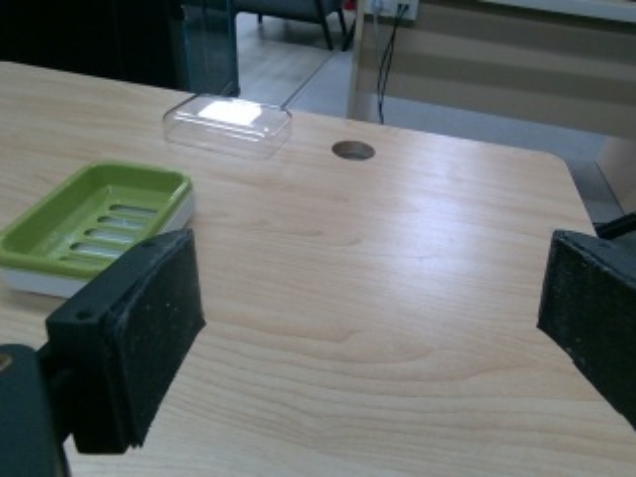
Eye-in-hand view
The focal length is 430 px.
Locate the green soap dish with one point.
x=96, y=225
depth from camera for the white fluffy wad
The camera can't see the white fluffy wad from here.
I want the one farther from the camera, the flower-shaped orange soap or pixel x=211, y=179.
I'd need a view that shows the flower-shaped orange soap, and this one doesn't.
